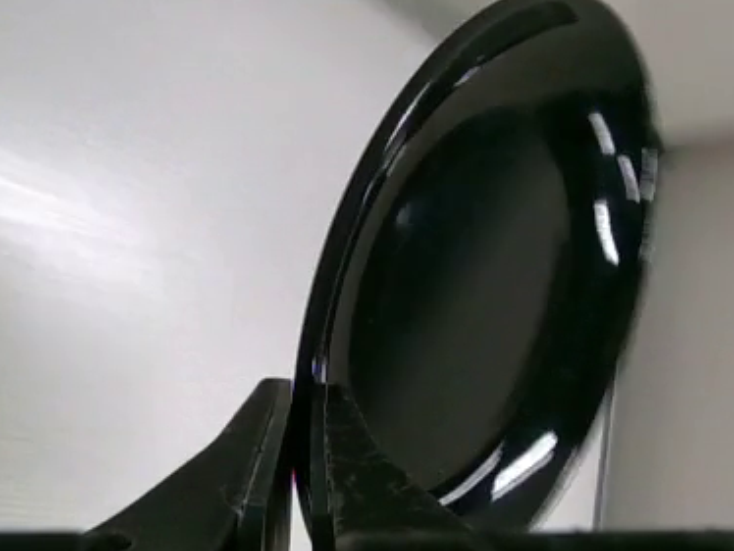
1. dist pixel (163, 34) to pixel (458, 248)? Report lengths in centimetres.
26.9 cm
2. dist pixel (185, 128) to pixel (185, 208)? Report lengths in centimetres.
4.0 cm
3. dist pixel (683, 489) to pixel (283, 336)? Report lengths in centimetres.
48.9 cm
4. From where this photo was taken, how far away is pixel (185, 128)? Report lengths in centimetres.
38.7 cm
5. quick q: pixel (250, 328) under 90 cm from the cam? (Y/N)
Y
6. Which is closest to the camera between pixel (683, 489) and pixel (283, 336)?
pixel (283, 336)
7. What's the camera's distance to pixel (185, 208)? Report lengths in centimetres.
38.7 cm
